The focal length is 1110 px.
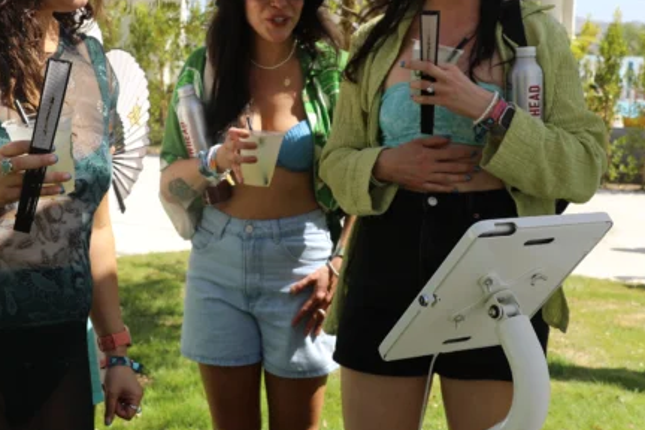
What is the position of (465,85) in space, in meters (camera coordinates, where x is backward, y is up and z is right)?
(-2.50, 0.29, 0.32)

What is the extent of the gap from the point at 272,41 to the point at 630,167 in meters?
16.5

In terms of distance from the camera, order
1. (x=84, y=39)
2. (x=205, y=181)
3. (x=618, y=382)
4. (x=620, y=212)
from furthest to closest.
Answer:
(x=620, y=212) → (x=618, y=382) → (x=205, y=181) → (x=84, y=39)

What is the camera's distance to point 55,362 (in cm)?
226

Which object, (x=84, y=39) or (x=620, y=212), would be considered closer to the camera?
(x=84, y=39)

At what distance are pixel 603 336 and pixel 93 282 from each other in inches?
231

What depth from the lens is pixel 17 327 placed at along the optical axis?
2.17 meters

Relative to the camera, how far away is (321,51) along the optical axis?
3342mm

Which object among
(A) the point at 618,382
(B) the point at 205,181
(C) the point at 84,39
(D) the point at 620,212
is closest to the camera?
(C) the point at 84,39

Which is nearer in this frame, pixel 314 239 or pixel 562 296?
pixel 562 296

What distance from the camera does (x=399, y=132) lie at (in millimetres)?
2774

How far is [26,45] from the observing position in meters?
2.18

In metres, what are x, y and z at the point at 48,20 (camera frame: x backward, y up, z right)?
(-2.32, 0.42, -0.58)

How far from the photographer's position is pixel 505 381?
2650 mm

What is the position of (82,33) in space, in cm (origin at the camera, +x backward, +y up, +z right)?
(-246, 41, -54)

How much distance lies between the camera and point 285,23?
3.20m

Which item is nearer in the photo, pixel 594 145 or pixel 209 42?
pixel 594 145

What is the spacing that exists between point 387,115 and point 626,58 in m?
18.2

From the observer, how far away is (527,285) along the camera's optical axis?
1838 millimetres

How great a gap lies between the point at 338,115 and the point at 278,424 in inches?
38.4

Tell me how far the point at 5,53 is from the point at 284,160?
3.84ft

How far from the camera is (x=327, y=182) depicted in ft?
9.31

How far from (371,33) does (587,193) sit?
2.31ft
